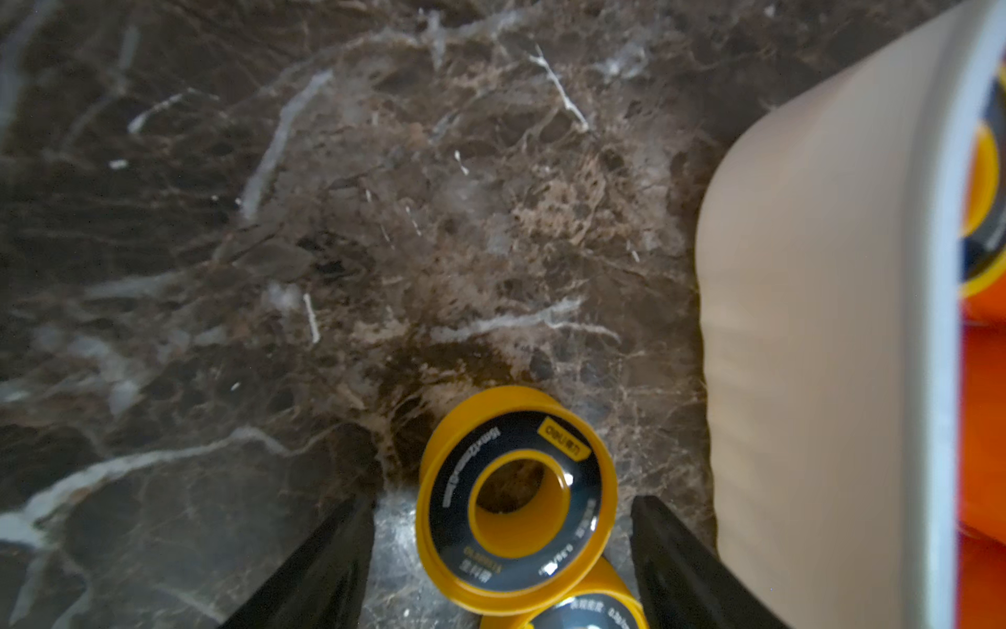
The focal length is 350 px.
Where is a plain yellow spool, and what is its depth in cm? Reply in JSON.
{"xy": [504, 562], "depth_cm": 9.7}
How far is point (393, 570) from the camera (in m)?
0.107
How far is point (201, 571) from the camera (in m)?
0.095
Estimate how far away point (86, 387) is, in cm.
8.6
